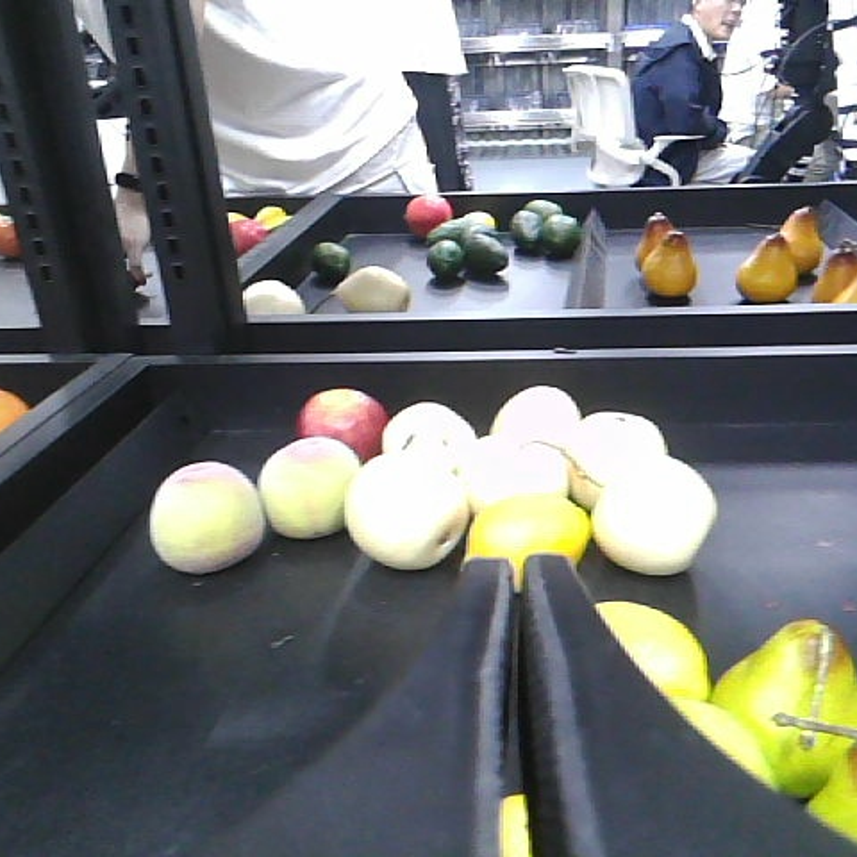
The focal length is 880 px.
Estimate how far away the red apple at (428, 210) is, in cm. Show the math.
Actual span ≈ 8.3 cm
Opposite edges: (407, 226), (446, 198)
Span in pixels = √((446 − 407)² + (226 − 198)²) = 48 px
Depth = focal length × actual span / span in pixels = 880 × 8.3 / 48 = 152.2 cm
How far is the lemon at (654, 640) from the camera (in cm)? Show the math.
Actual span ≈ 6.7 cm
Opposite edges: (616, 602), (707, 693)
Span in pixels = √((707 − 616)² + (693 − 602)²) = 129 px
Depth = focal length × actual span / span in pixels = 880 × 6.7 / 129 = 45.7 cm
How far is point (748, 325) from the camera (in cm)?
91.4
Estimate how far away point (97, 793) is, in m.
0.458
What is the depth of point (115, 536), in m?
0.690
